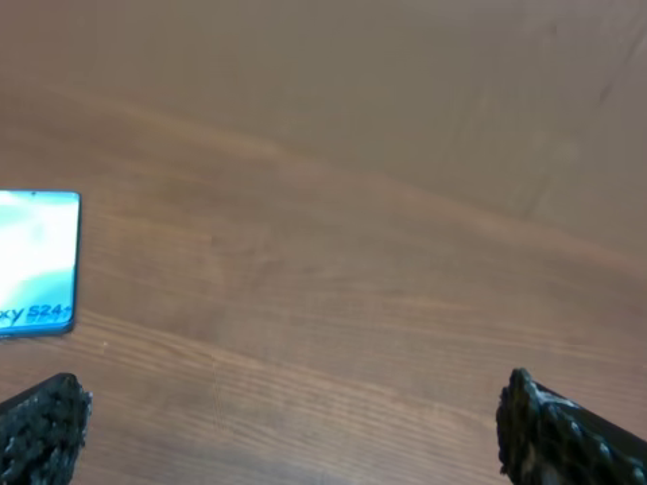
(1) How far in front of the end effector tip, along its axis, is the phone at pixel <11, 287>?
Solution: Roughly 17.7 cm.
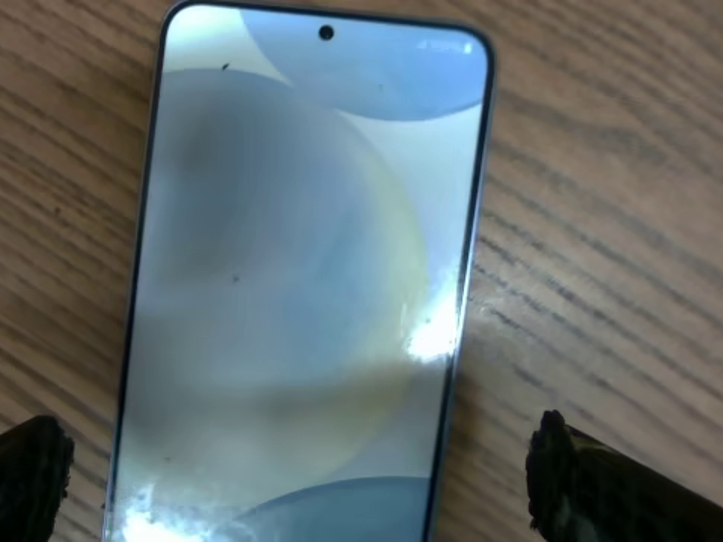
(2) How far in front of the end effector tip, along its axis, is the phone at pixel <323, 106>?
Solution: Roughly 4.2 cm.
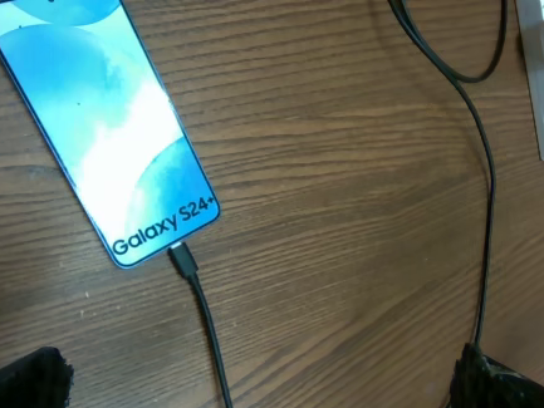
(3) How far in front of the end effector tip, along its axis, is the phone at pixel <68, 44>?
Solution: Roughly 17.8 cm.
